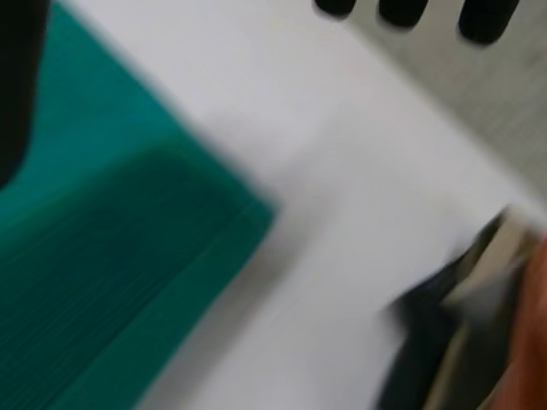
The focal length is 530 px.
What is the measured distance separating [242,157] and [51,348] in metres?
0.162

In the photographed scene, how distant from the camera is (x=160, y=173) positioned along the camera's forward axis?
25.2 centimetres

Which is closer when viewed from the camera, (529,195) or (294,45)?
(294,45)

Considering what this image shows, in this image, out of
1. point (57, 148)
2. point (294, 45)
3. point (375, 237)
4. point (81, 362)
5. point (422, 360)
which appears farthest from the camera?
point (294, 45)

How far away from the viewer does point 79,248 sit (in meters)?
0.203

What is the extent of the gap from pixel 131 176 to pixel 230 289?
69 mm

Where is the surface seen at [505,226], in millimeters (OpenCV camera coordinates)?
(134, 12, 310)

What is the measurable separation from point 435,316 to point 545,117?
386 millimetres

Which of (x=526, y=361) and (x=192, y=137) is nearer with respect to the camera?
(x=526, y=361)

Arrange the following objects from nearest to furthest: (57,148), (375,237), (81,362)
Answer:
(81,362) < (57,148) < (375,237)

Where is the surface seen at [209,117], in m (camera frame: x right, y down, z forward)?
(-0.039, -0.053, 0.314)

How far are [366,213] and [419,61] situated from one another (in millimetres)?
306

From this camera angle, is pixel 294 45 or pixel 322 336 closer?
pixel 322 336

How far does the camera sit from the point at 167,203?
24.2 centimetres

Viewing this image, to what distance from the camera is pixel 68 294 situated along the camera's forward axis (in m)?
0.191

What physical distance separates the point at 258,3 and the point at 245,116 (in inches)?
7.23

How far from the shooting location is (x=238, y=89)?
13.95 inches

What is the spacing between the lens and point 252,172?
30.5 cm

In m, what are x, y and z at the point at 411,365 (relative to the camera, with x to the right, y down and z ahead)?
(0.069, 0.079, 0.270)

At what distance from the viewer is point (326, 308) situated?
10.81 inches

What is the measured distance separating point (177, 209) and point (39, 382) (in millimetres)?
97

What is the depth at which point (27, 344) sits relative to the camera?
0.174 m

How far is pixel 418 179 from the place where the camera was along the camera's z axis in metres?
0.435
